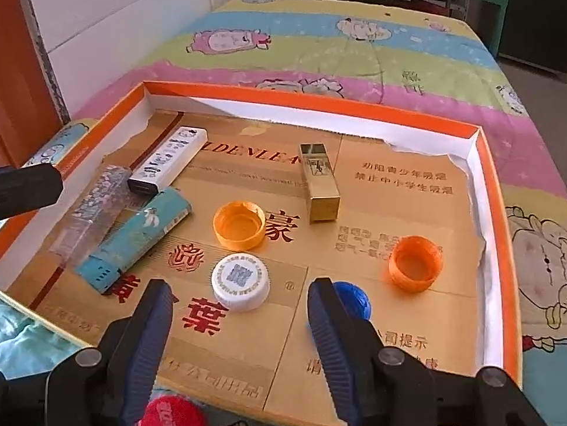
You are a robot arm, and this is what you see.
From the camera, how far is the red cap at (170,423)? 5.2 in
Width across the white cap at (240,279), please. 1.2 in
For my depth test, please say which of the blue cap at (354,297) and the quilt at (364,60) is the farther object. the quilt
What depth does the camera see the white cap at (240,279) at? 7.2 in
Report the depth value at the gold box at (319,182). 8.5 in
